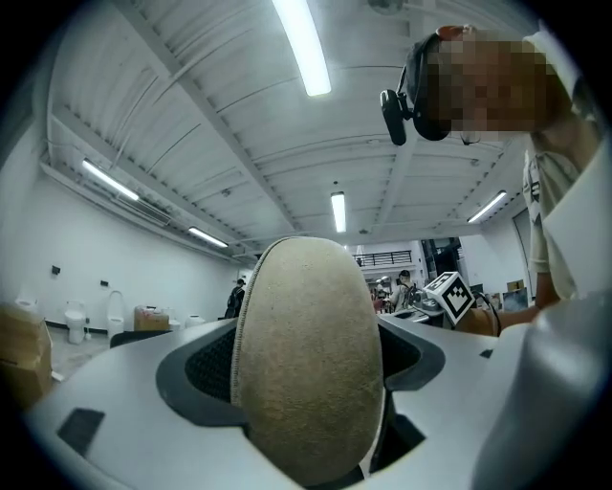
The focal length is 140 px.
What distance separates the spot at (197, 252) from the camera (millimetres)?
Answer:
3992
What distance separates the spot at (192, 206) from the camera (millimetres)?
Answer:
2472
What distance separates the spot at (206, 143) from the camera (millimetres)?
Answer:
1338
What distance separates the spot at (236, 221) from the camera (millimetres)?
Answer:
3270
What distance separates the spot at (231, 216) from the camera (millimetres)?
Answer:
3053
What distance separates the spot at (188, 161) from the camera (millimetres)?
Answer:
1529
